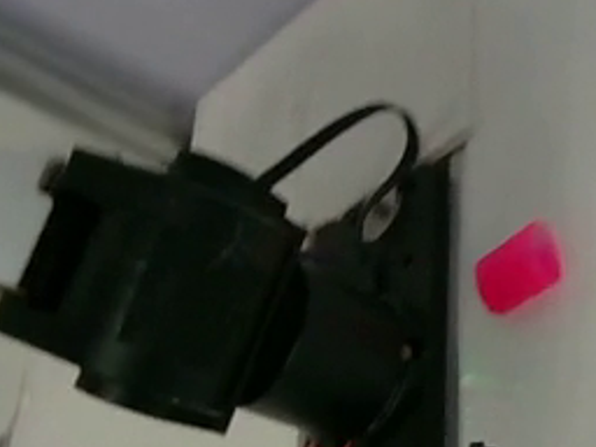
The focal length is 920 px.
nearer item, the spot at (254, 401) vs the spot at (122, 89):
The spot at (254, 401)
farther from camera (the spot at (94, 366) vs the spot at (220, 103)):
The spot at (220, 103)
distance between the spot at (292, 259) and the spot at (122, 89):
38 cm
